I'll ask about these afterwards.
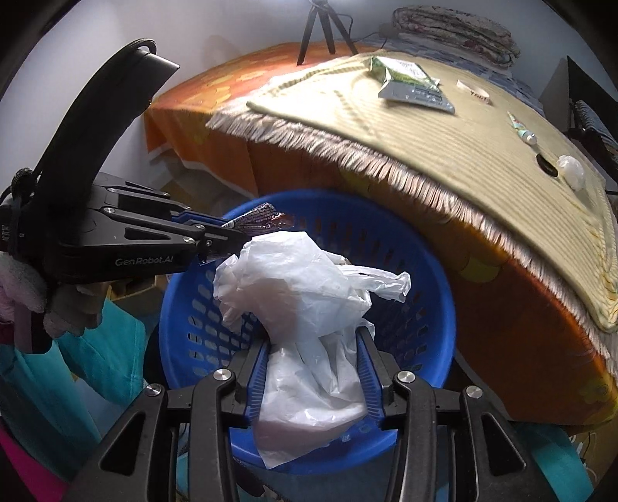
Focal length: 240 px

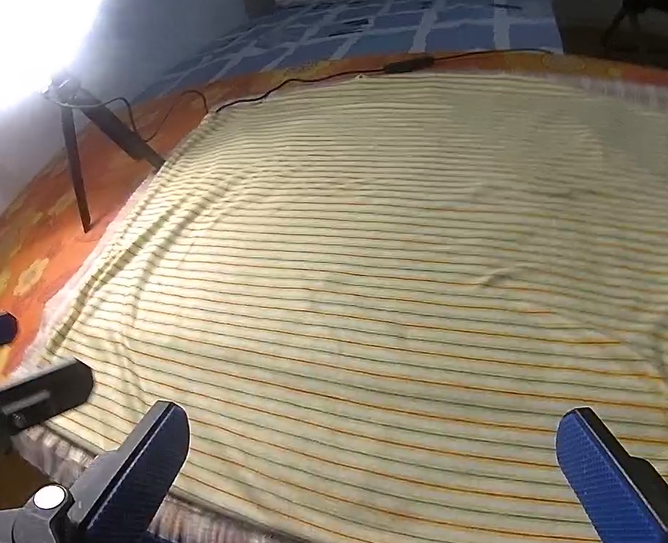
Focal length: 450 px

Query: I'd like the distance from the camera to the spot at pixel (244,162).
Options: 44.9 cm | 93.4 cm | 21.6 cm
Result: 44.9 cm
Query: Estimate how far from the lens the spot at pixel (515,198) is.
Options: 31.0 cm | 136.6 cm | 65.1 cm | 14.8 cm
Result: 31.0 cm
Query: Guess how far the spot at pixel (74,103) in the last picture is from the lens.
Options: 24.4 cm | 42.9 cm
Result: 42.9 cm
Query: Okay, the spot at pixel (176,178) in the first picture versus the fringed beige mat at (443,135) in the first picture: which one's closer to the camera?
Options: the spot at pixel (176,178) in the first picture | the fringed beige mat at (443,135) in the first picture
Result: the fringed beige mat at (443,135) in the first picture
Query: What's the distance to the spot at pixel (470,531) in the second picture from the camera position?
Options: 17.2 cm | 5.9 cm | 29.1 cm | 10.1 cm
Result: 17.2 cm
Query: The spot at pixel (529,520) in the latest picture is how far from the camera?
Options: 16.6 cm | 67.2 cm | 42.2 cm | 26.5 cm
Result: 16.6 cm
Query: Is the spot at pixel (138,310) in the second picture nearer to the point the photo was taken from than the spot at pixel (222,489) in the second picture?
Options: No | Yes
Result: No
